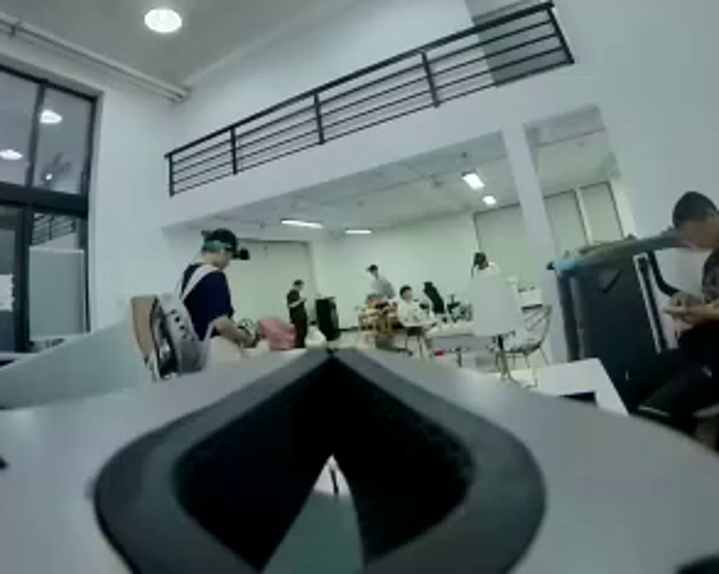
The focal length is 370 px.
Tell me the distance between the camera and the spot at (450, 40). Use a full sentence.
From the viewpoint of this photo, the spot at (450, 40) is 3.59 metres away.
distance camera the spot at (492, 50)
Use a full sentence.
The spot at (492, 50) lies at roughly 3.46 metres from the camera.
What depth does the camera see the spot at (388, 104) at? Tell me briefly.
The depth at the spot at (388, 104) is 4.01 metres.
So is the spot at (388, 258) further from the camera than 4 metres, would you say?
yep
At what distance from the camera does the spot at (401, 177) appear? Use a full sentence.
The range from the camera to the spot at (401, 177) is 4.64 metres.
